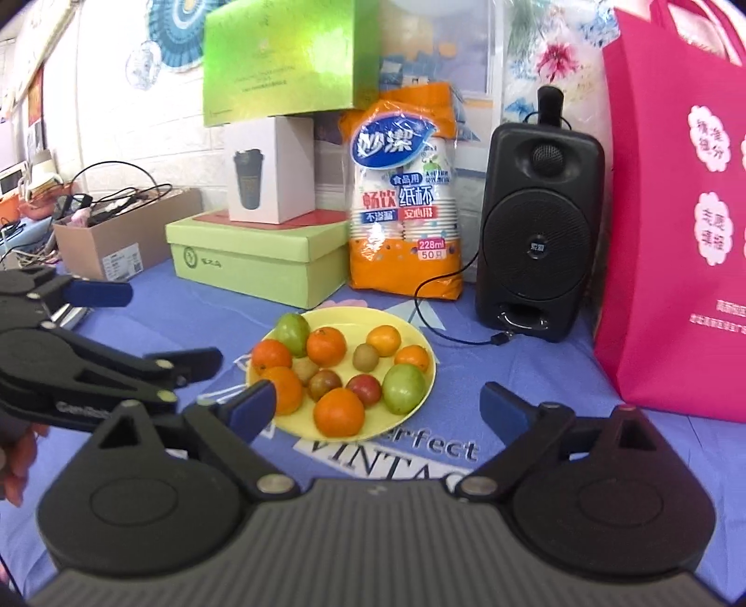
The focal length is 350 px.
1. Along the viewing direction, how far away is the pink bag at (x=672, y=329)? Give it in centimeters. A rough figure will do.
Approx. 24 centimeters
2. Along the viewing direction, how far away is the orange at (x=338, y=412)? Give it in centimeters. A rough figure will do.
Approx. 27 centimeters
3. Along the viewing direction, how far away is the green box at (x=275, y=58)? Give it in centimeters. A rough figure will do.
Approx. 37 centimeters
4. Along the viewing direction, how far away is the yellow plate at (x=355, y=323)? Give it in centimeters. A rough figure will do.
Approx. 41 centimeters
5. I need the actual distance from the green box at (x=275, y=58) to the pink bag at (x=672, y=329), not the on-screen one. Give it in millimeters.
Approx. 563 millimeters
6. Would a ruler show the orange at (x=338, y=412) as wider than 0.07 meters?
No
